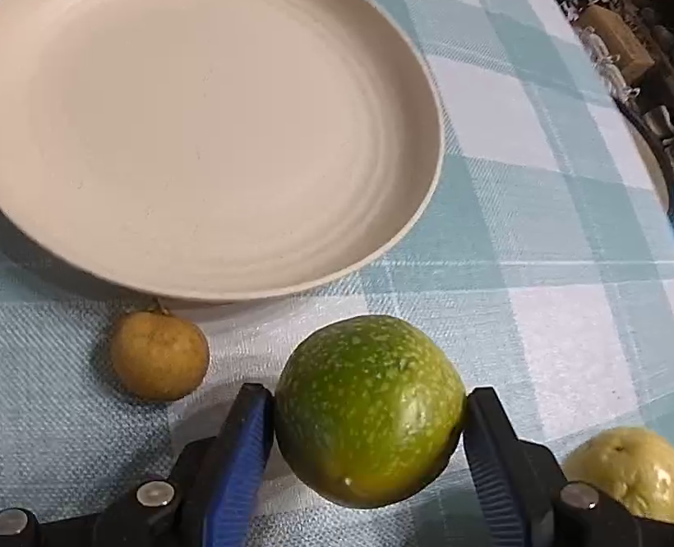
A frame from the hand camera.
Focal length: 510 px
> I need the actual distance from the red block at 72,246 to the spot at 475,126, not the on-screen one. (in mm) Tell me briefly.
I can't find the red block in this picture.
> Looking at this photo, what's the depth of the spot at 178,379 (mm)? Tell me briefly.
It's 150 mm away.
> Estimate how far from the lens the empty cream plate at 197,110 is. (in mm) Tell me briefly.
217 mm.
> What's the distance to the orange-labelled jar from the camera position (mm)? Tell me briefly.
No orange-labelled jar in view, so I can't say.
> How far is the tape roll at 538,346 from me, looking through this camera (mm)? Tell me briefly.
I can't spot any tape roll.
> At which pixel can you see the small brown fruit, and how far away, in mm?
159,355, 149 mm
> Point to the green citrus fruit, then give the depth in mm.
370,419, 107 mm
> What distance is there between the spot at 390,38 and the spot at 172,262 (mm)? Tell me briefly.
It comes to 172 mm.
